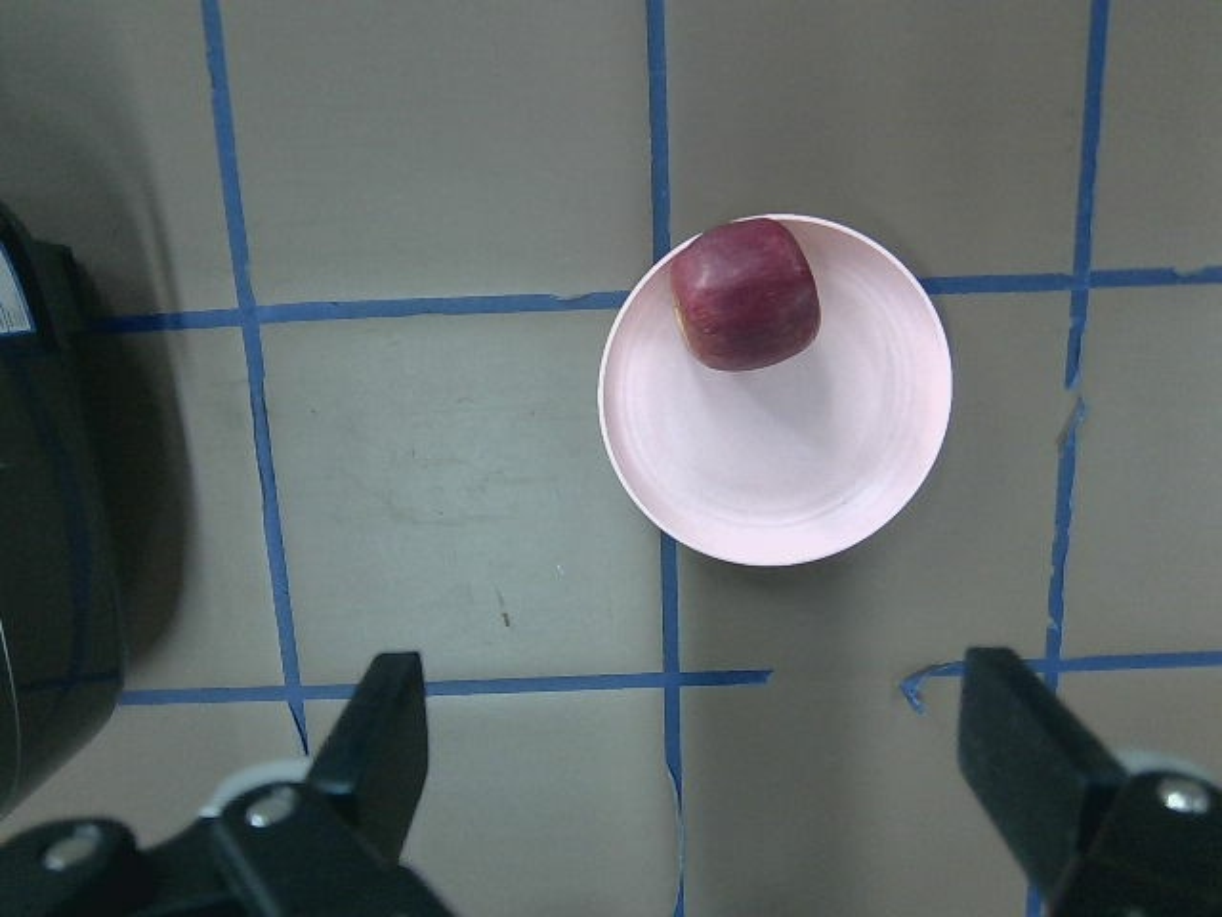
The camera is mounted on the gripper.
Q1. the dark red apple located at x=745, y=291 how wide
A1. Close to 69mm.

